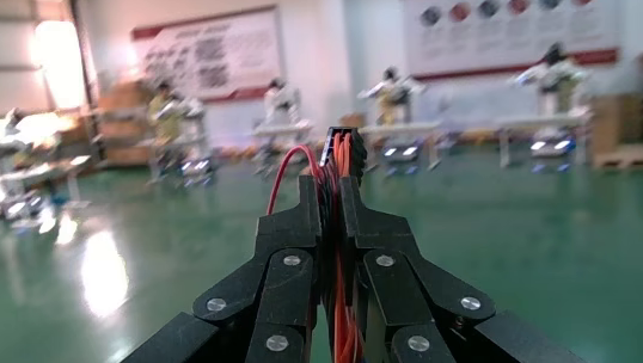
camera-to-spot at pixel (159,40) distance (feet)	32
camera-to-spot at pixel (306,29) distance (feet)	30
camera-to-spot at pixel (574,277) distance (feet)	12
camera-to-spot at pixel (296,5) distance (feet)	30
camera-to-spot at pixel (158,223) distance (feet)	19
camera-to-spot at pixel (203,47) distance (feet)	32
